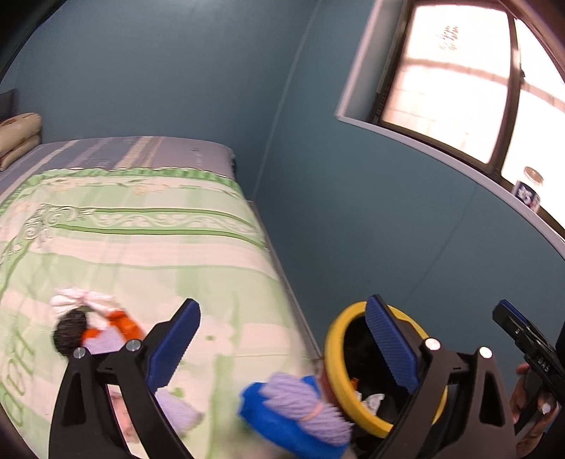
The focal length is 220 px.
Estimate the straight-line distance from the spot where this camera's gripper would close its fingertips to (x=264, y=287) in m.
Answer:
0.267

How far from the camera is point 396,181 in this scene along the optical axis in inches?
22.07

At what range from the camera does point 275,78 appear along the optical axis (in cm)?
127.9

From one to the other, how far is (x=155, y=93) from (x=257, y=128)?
845mm

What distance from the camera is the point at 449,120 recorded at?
504mm

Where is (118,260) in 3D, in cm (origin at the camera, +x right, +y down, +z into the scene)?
(-31.8, 3.9, 33.3)

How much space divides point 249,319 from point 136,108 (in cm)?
165.1

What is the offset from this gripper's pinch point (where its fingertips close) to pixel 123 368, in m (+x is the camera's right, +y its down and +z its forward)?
(-0.054, 0.009, -0.081)

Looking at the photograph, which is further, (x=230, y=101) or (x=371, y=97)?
(x=230, y=101)

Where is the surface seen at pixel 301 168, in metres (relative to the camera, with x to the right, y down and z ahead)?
(0.102, -0.378, 1.108)

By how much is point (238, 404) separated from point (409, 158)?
26.61 inches

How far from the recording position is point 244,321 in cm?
31.1

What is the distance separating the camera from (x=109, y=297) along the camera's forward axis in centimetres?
23.5

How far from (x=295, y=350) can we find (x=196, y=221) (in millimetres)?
350

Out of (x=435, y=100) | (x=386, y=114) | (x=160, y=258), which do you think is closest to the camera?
(x=160, y=258)

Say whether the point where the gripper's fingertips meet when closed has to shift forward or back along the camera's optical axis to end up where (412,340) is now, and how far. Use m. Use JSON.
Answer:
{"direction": "back", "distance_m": 0.061}

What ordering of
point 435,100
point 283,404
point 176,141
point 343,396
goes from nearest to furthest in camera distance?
point 283,404, point 343,396, point 435,100, point 176,141

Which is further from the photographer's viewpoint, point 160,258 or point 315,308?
point 315,308

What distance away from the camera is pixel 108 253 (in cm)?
33.6

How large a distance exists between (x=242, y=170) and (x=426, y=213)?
1.476 meters

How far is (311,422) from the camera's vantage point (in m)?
0.166

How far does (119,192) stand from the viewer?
49.4 cm

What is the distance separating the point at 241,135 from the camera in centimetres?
149.5

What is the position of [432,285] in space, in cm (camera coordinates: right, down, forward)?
(37.4, 11.3, 43.8)

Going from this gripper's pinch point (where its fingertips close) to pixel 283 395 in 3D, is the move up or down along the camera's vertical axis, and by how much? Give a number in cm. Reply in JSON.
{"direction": "down", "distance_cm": 11.7}

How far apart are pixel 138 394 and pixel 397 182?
675 mm

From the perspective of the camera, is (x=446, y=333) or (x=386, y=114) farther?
(x=386, y=114)
